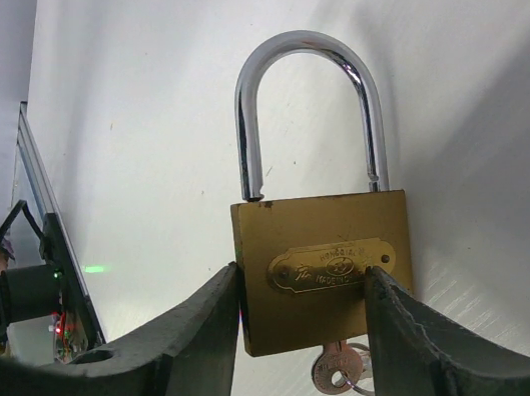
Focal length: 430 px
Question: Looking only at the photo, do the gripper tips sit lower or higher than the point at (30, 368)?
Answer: higher

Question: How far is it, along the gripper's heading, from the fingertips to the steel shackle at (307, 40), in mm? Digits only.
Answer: 76

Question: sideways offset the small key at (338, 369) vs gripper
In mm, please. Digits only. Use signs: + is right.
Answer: +14

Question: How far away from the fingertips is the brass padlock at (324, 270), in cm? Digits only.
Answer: 0.8

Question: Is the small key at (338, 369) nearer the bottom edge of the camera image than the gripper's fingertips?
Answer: yes

